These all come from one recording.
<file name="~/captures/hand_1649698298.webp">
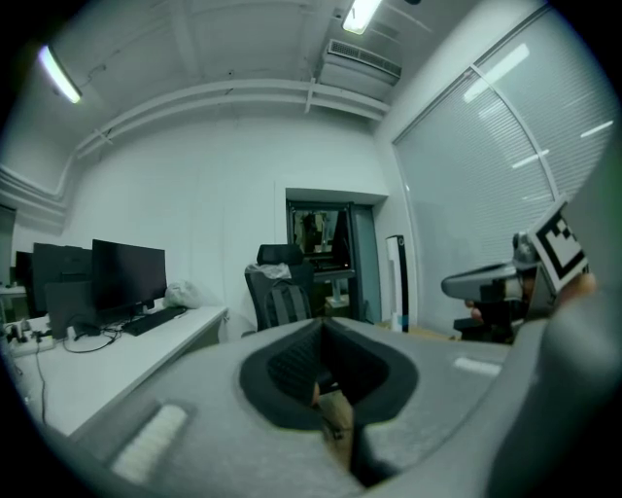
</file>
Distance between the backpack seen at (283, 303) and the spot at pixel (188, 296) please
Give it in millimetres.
771
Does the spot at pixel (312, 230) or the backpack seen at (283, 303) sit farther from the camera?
spot at pixel (312, 230)
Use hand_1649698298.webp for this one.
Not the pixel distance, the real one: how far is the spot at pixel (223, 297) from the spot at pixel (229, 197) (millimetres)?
888
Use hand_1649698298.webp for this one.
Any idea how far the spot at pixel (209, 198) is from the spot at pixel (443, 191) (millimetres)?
2050
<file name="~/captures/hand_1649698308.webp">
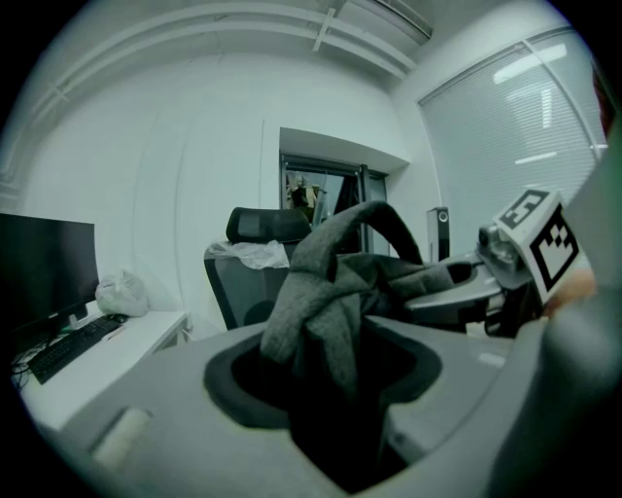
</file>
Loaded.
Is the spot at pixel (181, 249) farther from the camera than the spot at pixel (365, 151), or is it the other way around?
spot at pixel (365, 151)
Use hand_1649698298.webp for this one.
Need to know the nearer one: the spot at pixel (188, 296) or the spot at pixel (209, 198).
spot at pixel (188, 296)
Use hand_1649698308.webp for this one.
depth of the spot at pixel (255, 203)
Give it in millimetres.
708
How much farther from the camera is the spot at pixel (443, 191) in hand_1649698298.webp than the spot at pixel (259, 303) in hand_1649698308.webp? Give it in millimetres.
424
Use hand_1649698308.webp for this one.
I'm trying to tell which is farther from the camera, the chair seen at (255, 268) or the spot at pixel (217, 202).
spot at pixel (217, 202)
